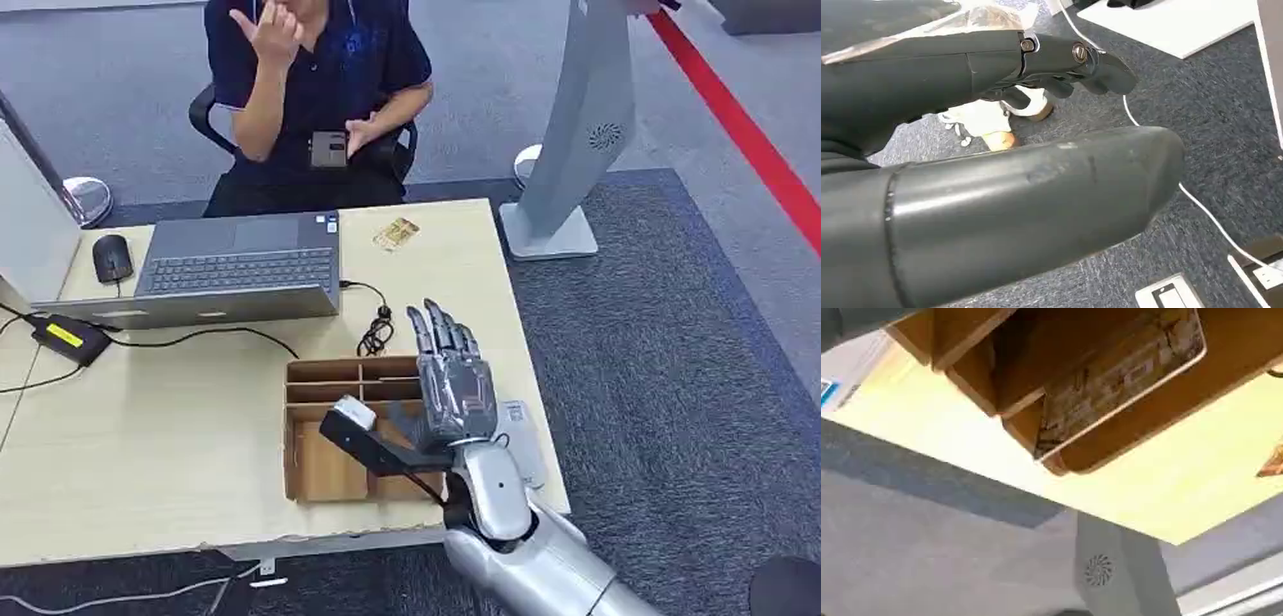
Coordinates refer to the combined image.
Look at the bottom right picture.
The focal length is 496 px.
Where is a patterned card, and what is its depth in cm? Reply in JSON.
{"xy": [1120, 365], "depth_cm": 14.2}
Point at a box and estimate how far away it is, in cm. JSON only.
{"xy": [966, 326], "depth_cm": 15.7}
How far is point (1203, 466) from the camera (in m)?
0.47
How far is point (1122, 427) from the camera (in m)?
0.17
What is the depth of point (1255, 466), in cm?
49.7
